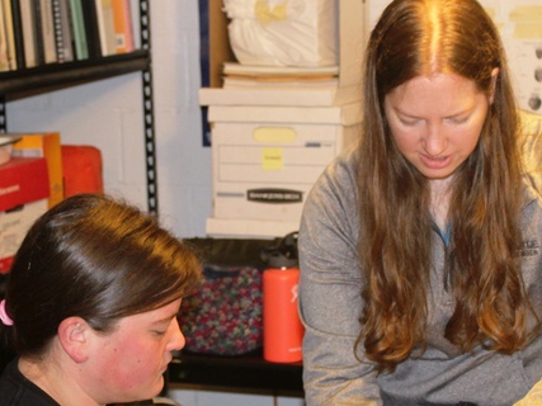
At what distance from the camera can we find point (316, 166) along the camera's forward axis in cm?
310

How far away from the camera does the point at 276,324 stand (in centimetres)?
283

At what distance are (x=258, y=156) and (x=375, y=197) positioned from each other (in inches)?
51.0

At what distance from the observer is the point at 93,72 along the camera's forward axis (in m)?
3.27

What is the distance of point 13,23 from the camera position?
2.97m

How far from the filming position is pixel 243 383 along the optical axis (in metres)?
2.85

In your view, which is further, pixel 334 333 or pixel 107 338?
pixel 334 333

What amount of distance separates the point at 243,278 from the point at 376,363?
1.02 metres

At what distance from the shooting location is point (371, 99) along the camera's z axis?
1866mm

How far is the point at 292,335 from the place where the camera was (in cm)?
282

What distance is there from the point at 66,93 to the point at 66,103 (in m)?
0.03

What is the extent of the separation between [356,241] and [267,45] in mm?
1296

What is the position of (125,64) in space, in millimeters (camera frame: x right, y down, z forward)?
(-376, -357, 3408)

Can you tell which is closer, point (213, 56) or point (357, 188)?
point (357, 188)

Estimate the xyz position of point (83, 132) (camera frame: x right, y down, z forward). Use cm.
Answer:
(-52, -19, 363)

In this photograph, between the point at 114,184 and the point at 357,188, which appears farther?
the point at 114,184

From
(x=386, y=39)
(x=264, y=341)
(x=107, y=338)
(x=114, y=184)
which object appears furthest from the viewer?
(x=114, y=184)

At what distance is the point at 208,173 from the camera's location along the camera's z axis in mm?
3528

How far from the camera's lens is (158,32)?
3533mm

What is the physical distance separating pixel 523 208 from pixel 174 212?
6.04ft

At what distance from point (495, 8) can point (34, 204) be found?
1191mm

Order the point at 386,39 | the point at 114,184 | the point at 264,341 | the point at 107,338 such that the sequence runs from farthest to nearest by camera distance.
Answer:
1. the point at 114,184
2. the point at 264,341
3. the point at 386,39
4. the point at 107,338

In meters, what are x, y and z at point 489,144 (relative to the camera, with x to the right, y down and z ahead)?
(0.30, -0.08, 1.85)
